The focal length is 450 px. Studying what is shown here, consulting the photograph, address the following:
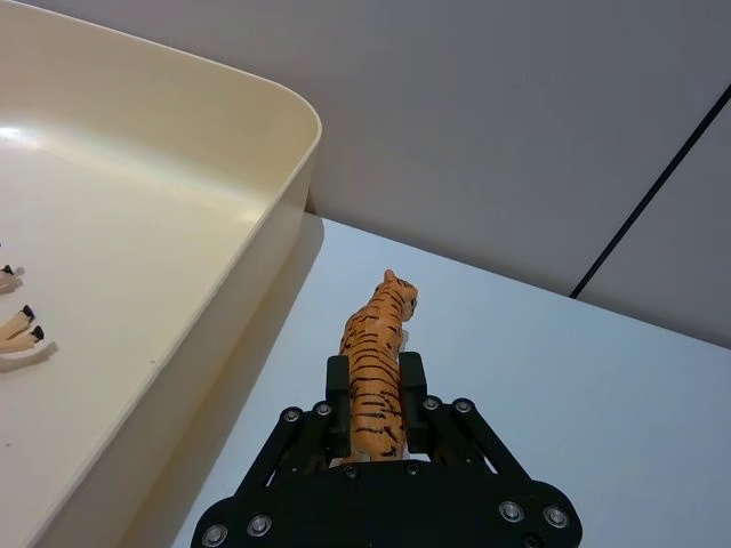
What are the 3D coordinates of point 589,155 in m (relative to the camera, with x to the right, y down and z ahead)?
(0.115, -0.060, 0.226)

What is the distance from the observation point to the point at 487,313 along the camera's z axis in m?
0.266

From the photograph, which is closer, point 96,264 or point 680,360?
point 96,264

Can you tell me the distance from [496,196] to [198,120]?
0.598 ft

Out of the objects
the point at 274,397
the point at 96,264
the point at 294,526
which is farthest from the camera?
the point at 96,264

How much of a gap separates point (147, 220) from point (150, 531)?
0.171 metres

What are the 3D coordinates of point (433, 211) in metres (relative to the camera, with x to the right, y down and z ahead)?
(0.044, -0.039, 0.279)

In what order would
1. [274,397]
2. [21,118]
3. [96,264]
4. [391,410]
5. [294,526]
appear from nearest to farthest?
[294,526] → [391,410] → [274,397] → [96,264] → [21,118]

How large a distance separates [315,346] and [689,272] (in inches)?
8.46

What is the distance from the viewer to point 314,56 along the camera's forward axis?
233 millimetres

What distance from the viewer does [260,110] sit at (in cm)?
25.4

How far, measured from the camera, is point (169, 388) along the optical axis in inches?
5.33

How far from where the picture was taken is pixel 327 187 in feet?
0.950

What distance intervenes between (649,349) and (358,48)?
0.240 m

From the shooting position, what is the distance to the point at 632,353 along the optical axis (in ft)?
0.866

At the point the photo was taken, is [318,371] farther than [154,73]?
No

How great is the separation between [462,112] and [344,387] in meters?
0.155

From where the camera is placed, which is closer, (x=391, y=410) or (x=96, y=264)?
(x=391, y=410)

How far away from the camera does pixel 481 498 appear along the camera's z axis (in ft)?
0.335

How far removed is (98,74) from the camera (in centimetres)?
26.6

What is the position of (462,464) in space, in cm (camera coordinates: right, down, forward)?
(2.7, 5.1, 12.1)

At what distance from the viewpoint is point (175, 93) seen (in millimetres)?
261

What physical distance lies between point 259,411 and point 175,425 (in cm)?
4.9
